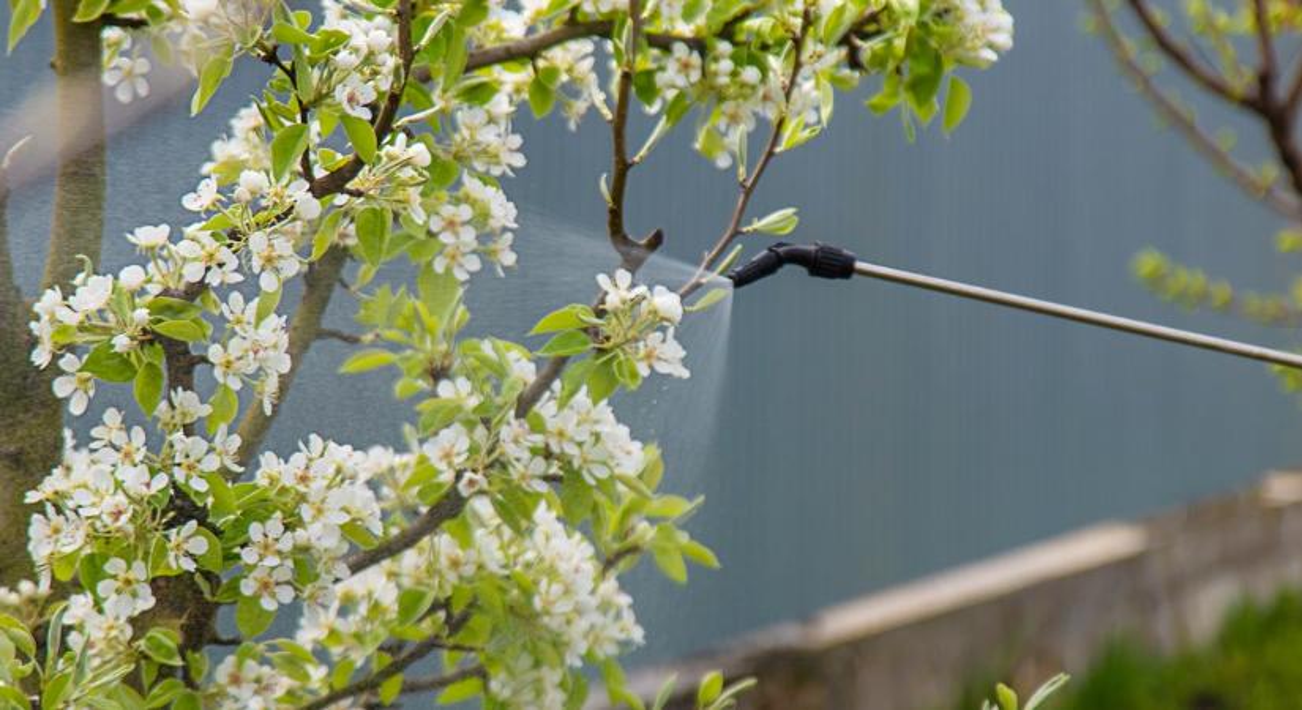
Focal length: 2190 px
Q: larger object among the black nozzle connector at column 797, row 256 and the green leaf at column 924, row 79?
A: The black nozzle connector.
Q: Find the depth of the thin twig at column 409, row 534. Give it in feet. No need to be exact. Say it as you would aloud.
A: Four feet.
